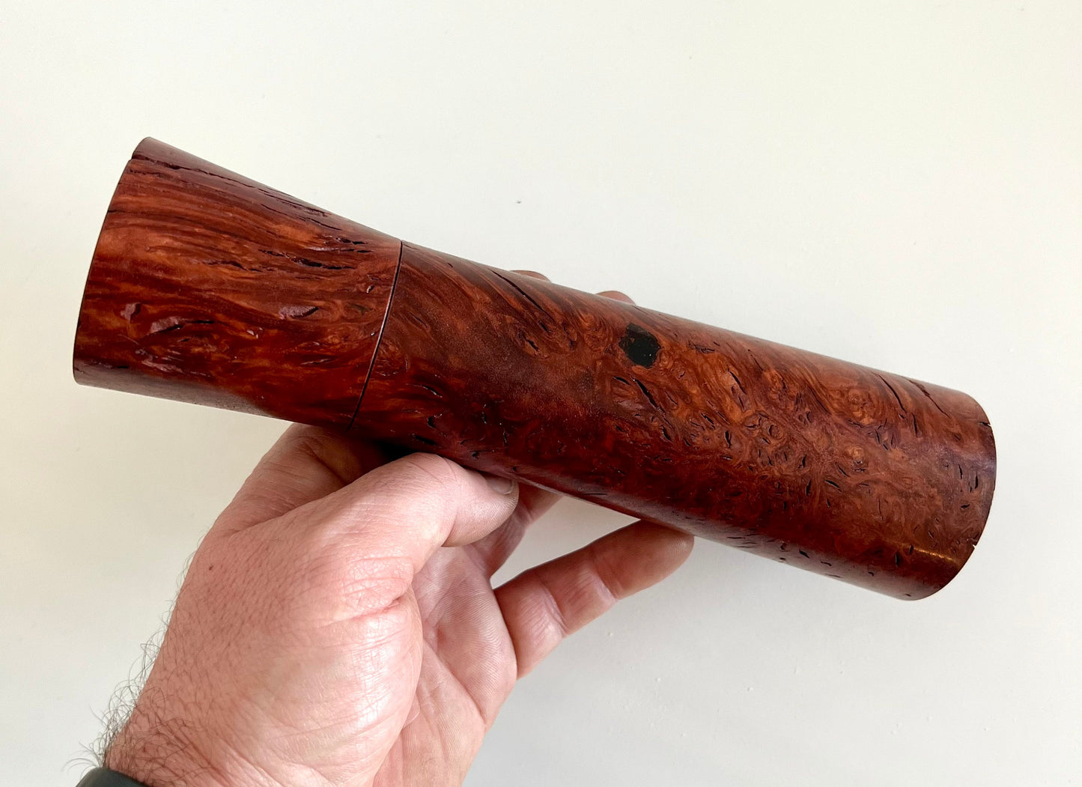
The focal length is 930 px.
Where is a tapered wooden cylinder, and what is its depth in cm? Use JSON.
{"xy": [529, 380], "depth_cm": 25.3}
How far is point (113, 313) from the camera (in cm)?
22.4
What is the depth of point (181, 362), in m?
0.231
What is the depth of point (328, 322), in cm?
23.7
